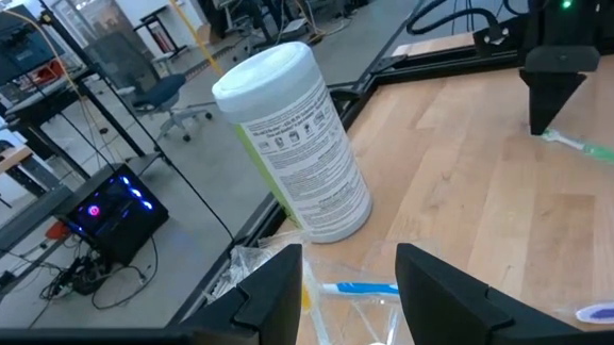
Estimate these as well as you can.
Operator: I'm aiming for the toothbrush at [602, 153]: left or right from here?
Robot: Right
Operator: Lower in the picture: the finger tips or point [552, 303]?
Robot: Point [552, 303]
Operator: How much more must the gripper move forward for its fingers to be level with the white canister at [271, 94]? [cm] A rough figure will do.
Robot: 22 cm
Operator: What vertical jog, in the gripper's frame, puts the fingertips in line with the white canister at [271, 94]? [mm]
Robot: Up by 35 mm
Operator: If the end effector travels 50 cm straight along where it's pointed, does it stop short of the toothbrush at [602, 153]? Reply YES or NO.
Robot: NO
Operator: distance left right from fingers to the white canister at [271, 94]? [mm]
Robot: Left by 50 mm
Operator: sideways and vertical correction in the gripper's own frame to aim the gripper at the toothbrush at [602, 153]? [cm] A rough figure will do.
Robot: Right by 29 cm, down by 3 cm
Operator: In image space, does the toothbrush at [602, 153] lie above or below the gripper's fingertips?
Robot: Above
